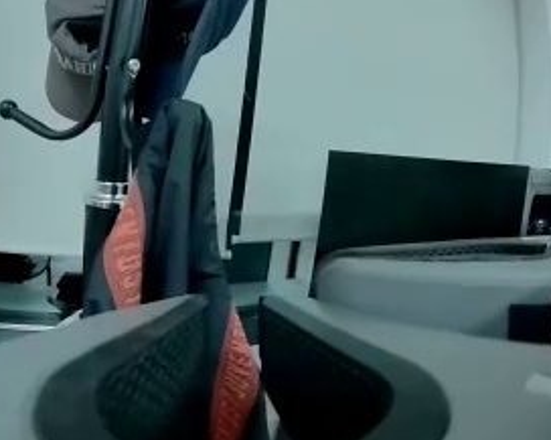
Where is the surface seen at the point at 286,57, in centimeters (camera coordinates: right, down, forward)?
(3.7, -41.7, 71.9)

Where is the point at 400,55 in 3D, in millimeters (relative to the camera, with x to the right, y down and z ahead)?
(443, -539, 920)

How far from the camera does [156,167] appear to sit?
0.15 m

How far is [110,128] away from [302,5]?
0.71 metres

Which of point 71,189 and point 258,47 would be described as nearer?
point 71,189

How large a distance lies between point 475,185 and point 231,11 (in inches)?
15.73

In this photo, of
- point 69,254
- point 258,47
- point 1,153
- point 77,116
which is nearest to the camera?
point 77,116

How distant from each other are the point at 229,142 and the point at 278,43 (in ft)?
0.96

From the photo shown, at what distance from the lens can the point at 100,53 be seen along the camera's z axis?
0.753 ft

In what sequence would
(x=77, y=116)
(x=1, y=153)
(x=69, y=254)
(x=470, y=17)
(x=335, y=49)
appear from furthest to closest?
(x=470, y=17) > (x=335, y=49) > (x=69, y=254) > (x=1, y=153) > (x=77, y=116)

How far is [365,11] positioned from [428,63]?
361mm

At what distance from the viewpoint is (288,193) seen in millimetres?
825

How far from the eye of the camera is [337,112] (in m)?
0.84

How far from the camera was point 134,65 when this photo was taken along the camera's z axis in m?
0.22

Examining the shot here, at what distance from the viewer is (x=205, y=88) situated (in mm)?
640

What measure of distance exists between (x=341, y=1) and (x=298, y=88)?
12.81 inches

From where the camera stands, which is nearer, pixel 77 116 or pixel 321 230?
pixel 77 116

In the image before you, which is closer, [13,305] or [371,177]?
[371,177]

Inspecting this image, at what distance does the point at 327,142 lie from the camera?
0.85 meters

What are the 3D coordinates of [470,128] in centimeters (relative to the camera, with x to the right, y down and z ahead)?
(89.9, -37.4, 124.9)

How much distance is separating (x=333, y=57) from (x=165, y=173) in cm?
80.5

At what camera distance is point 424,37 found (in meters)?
0.97

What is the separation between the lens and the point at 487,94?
4.234 feet
